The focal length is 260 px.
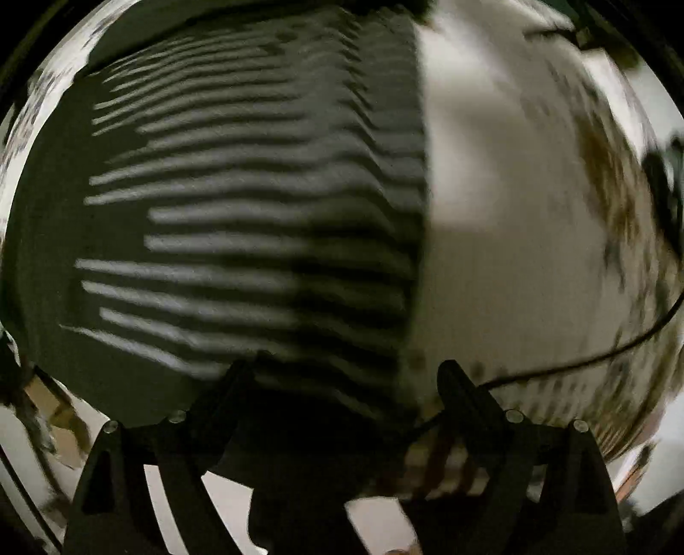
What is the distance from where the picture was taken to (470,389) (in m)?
0.081

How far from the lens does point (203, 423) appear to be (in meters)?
0.064

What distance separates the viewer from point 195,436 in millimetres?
58

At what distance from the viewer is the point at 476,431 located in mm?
66

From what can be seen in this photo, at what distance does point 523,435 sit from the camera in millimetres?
55

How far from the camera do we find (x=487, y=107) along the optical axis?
0.394 ft

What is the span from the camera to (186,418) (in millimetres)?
64
